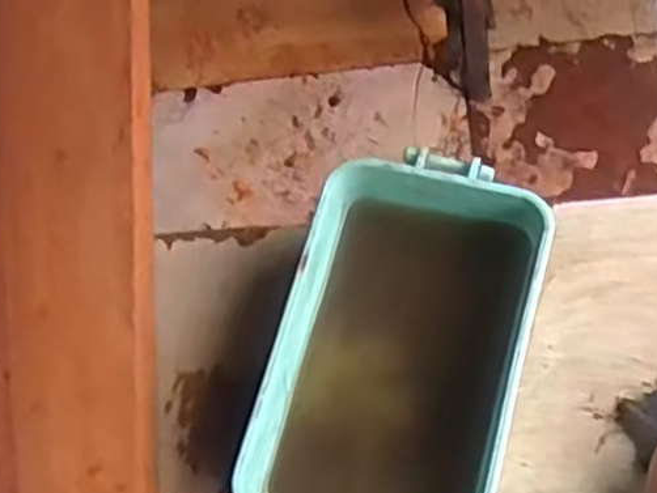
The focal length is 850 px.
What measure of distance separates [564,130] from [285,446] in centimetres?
111.8

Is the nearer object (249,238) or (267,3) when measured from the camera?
(249,238)

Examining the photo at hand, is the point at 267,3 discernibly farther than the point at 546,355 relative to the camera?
Yes

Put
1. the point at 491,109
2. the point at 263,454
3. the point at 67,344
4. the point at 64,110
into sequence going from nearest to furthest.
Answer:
the point at 263,454 → the point at 67,344 → the point at 64,110 → the point at 491,109

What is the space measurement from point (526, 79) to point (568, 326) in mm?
1092

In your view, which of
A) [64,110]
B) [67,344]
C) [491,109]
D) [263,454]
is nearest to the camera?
[263,454]

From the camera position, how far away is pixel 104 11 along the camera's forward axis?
50.4 centimetres

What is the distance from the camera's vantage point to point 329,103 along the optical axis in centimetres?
150.0

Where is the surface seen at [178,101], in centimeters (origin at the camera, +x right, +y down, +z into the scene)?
(-25.9, -25.2, 151.3)

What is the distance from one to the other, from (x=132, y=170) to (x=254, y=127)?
105.3 centimetres

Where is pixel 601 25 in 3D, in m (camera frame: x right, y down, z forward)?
(0.472, -0.383, 1.468)

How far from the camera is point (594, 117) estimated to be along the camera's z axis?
4.610 ft

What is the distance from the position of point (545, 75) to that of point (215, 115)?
0.572m

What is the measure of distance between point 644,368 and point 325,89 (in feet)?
3.786

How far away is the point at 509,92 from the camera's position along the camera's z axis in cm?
144.0

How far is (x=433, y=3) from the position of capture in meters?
1.537

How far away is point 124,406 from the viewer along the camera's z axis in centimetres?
42.4

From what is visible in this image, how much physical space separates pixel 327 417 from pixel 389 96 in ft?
3.691

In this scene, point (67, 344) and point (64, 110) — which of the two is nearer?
point (67, 344)

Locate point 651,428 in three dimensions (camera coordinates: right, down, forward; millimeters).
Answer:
(156, 88, 402)

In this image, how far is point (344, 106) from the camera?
1496 mm

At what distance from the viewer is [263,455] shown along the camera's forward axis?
39.0 centimetres

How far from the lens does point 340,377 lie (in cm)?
41.9
